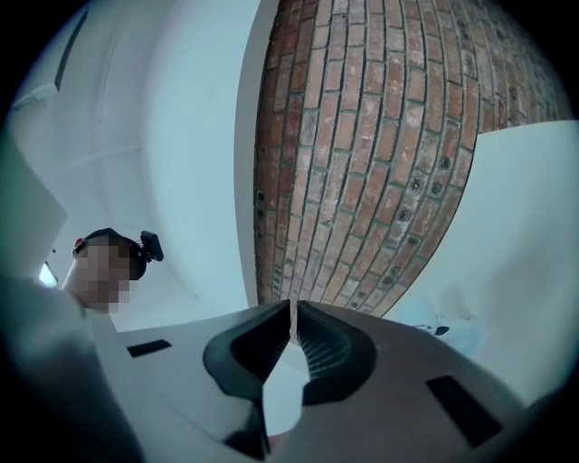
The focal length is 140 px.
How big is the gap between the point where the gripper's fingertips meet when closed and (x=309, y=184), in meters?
0.396

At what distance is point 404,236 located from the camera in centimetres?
34.6

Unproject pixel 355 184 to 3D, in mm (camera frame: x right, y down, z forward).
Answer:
(188, -139, 368)

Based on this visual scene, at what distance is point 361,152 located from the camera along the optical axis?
32.4 cm

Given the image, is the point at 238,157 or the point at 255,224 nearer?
the point at 238,157

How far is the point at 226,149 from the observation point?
0.360 m

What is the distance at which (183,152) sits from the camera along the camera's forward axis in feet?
1.582

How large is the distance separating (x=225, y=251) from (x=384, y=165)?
67.2 cm

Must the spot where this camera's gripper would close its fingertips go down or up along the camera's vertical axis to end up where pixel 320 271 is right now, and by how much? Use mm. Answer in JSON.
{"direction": "down", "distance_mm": 119}

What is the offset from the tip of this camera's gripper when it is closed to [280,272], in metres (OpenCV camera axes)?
(-0.050, 0.162, 0.584)

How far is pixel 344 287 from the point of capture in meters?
0.528

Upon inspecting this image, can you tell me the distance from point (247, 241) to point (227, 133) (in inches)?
16.16

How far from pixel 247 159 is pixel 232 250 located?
363mm

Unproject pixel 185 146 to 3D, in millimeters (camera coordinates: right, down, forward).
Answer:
(-473, -377, 462)

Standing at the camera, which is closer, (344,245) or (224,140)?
(224,140)

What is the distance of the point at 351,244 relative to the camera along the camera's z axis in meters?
0.446

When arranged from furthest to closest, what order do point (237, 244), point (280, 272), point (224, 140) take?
point (280, 272)
point (237, 244)
point (224, 140)

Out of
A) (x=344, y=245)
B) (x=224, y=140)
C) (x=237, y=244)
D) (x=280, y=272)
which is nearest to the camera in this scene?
(x=224, y=140)

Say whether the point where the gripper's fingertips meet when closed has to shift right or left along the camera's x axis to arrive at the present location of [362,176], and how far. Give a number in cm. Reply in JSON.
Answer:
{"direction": "right", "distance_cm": 21.1}

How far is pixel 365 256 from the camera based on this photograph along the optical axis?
1.429 ft

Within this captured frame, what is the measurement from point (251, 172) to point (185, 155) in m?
0.367

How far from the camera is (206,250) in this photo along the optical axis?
27.28 inches

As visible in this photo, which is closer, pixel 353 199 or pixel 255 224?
pixel 353 199

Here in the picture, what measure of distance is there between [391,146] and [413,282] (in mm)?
451

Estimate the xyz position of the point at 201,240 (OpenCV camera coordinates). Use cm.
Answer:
(-49.6, 4.9, 67.8)

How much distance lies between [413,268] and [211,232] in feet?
2.704

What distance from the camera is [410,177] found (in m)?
0.284
